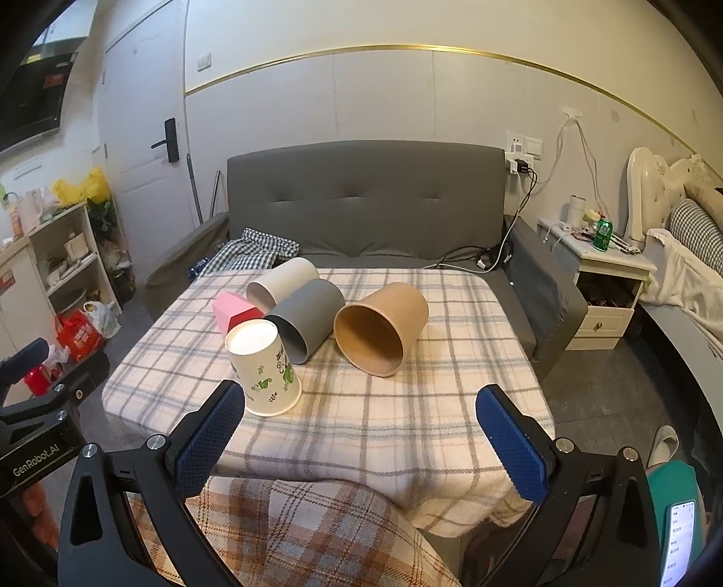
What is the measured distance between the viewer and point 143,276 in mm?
749

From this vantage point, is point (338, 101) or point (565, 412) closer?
point (565, 412)

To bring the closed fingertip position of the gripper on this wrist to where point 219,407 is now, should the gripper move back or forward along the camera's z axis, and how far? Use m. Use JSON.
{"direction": "back", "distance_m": 0.046}

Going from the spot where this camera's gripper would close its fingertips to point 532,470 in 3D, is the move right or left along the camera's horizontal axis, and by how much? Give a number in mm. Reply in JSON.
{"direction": "right", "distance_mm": 49}

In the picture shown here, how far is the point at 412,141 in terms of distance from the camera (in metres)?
0.891

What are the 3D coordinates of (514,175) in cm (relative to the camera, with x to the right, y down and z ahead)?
(63.5, -53.1, 94.6)

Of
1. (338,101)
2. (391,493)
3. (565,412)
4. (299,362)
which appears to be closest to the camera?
(391,493)

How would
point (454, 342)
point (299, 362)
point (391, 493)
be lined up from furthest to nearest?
point (454, 342), point (299, 362), point (391, 493)

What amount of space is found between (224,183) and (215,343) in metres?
1.112

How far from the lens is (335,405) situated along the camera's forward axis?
10.68 inches

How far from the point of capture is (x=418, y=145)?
34.76 inches

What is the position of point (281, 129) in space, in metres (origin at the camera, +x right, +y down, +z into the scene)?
(-0.341, -0.745, 0.988)

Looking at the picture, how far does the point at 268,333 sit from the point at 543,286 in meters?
0.719

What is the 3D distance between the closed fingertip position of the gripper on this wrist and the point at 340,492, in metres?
0.119

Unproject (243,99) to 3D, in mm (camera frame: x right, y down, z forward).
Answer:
(-526, -913, 916)

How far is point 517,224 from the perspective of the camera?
2.986 feet

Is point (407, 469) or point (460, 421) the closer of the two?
point (407, 469)

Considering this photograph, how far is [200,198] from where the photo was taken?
1.201 meters

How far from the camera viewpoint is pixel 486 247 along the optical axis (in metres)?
0.979

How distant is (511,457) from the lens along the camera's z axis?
0.072m

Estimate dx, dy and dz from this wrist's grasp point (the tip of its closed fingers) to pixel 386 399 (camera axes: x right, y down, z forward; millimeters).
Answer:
(25, 63, 146)

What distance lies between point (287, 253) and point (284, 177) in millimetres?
312

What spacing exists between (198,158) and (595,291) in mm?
1951

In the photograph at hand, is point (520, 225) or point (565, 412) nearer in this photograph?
point (565, 412)

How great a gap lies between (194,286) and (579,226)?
4.504ft

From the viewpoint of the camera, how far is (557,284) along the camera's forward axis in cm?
59.2

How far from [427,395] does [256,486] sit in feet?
0.621
